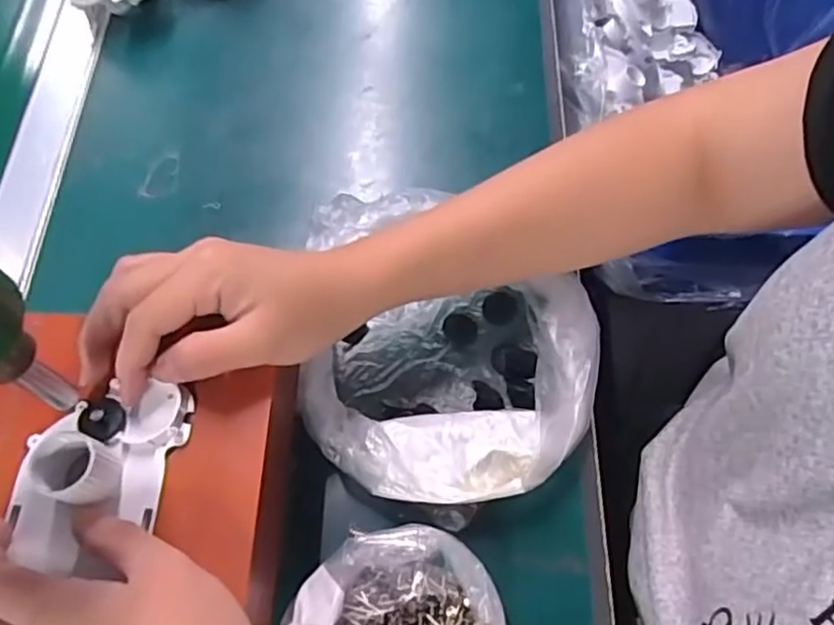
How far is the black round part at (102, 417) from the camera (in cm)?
29.8
